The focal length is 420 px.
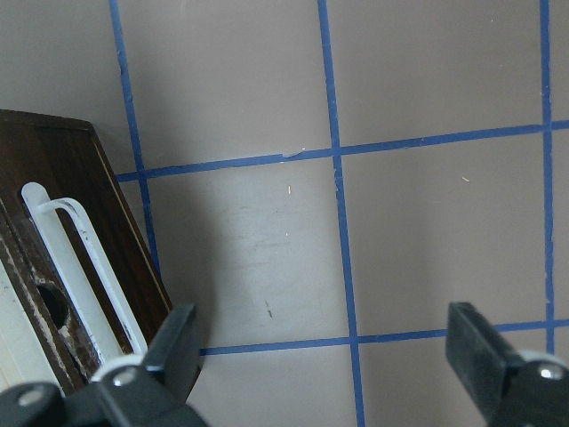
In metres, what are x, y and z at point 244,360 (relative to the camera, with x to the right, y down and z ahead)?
(-0.061, 0.189, 0.529)

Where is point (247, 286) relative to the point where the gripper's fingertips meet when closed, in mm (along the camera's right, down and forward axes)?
(-66, 53, 353)

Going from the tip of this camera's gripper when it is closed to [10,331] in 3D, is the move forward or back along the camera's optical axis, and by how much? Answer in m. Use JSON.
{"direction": "forward", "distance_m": 0.133}

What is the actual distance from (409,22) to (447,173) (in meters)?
0.17

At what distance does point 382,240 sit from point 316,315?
12.3cm

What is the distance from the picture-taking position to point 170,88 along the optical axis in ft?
1.57

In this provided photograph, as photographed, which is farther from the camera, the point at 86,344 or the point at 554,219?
the point at 554,219

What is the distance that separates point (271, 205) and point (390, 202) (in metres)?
0.14

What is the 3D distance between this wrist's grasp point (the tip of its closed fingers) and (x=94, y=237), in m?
0.26

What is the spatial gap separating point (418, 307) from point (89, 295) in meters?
0.36

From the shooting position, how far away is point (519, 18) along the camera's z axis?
0.44m

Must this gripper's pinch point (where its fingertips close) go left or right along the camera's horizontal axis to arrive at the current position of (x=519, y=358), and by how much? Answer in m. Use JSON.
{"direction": "right", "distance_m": 0.049}

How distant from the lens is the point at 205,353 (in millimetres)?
531

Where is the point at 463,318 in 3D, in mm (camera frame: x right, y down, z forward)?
(55, 34, 133)

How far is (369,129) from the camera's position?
0.47 m

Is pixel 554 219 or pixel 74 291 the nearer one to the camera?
pixel 74 291

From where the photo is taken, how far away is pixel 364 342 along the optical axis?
0.52m

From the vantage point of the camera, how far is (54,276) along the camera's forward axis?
340 millimetres

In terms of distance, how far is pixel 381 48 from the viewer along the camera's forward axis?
45.8 cm

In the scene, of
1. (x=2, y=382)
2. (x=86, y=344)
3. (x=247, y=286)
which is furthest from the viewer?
(x=247, y=286)

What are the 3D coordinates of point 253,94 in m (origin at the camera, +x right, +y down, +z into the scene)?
(-0.043, -0.134, 0.474)

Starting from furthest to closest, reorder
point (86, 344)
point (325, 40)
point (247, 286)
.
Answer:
point (247, 286), point (325, 40), point (86, 344)

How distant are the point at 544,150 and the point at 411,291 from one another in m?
0.22

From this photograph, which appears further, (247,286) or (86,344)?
(247,286)

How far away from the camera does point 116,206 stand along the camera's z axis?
0.48m

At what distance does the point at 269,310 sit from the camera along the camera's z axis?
0.52m
